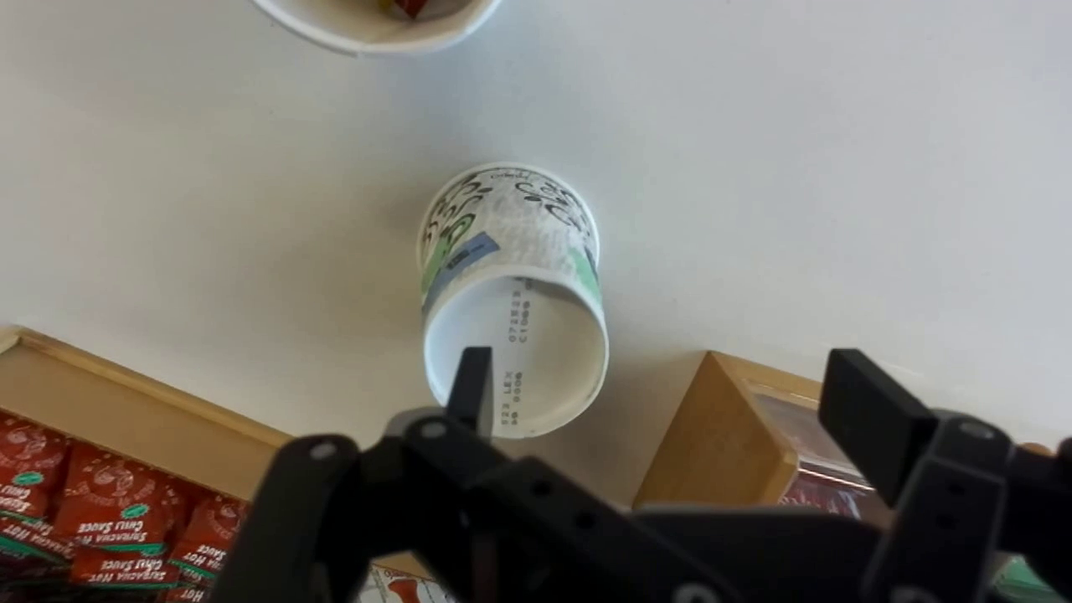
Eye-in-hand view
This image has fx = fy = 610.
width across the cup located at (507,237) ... 6.0 cm
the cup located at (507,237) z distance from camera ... 21.3 cm
